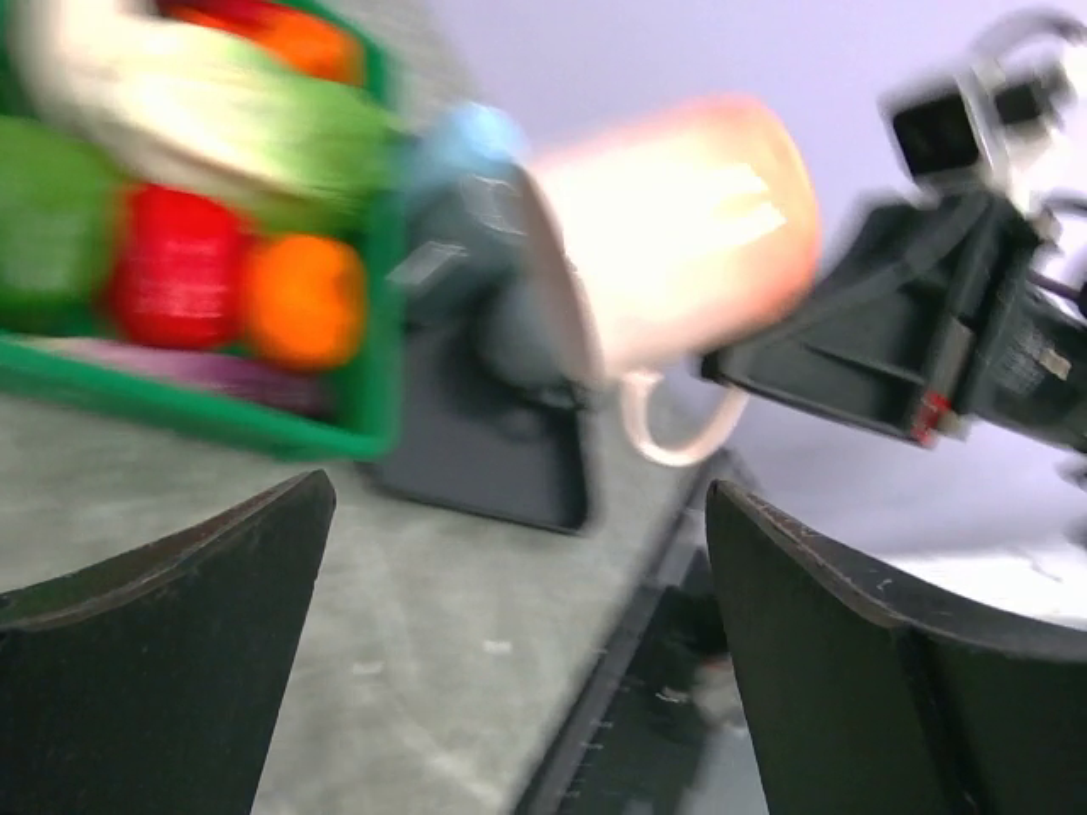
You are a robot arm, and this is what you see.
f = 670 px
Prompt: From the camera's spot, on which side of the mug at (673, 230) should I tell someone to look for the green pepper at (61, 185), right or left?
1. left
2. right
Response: 1. left

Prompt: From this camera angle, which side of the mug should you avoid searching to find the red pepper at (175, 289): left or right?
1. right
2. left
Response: 1. right

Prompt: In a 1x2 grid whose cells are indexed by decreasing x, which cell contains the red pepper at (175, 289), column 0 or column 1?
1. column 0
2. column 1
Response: 2. column 1

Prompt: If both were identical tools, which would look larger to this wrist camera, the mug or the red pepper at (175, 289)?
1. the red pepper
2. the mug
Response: 2. the mug

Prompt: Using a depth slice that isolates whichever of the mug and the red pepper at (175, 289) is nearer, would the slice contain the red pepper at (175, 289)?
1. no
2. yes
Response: 1. no

